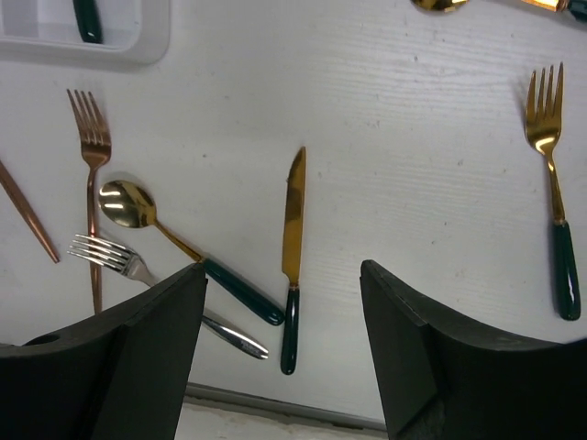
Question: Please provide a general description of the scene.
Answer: Several pieces of cutlery, including forks, a spoon and a knife, are spread across a pale surface. Some are gold with dark green handles, while others are copper-coloured or silver. Part of a white container is visible at the top left, and two black gripper fingers extend in from the bottom.

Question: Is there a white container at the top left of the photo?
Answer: Yes, a white container is partly visible in the top left corner.

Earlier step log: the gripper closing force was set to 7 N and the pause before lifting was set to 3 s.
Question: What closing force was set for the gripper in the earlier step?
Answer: 7 N

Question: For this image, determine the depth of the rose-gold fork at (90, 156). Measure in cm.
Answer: 29.9 cm

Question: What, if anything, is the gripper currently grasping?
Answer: Nothing; it is empty.

